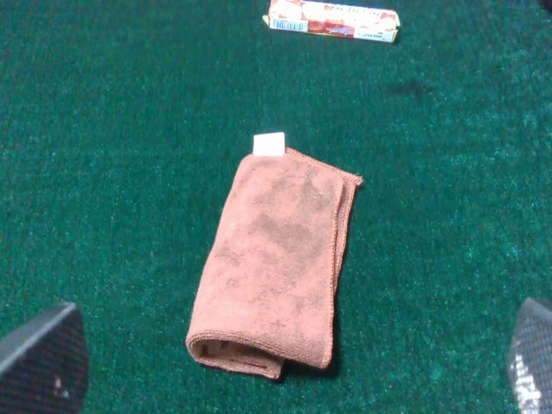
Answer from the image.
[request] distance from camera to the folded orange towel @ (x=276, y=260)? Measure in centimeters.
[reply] 37.4
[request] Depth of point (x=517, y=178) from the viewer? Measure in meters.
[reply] 0.451
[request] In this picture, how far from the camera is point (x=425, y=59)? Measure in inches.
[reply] 20.6
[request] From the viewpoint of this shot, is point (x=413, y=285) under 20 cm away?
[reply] no
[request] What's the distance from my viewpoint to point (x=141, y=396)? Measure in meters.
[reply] 0.350
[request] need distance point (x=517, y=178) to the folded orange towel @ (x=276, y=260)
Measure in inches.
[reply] 9.0
